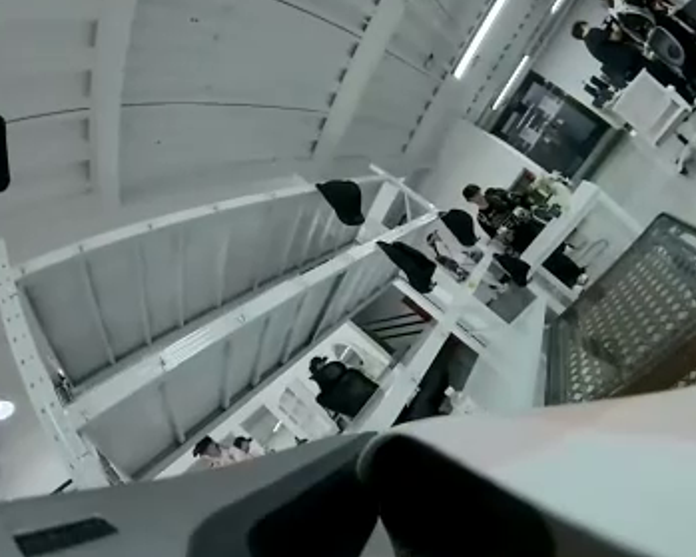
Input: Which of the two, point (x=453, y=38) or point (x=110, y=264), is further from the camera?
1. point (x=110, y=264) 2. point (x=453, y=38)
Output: 2
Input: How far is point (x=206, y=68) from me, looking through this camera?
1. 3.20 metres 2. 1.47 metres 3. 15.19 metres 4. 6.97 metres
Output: 2
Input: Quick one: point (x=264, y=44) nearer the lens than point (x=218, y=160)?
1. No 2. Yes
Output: 2
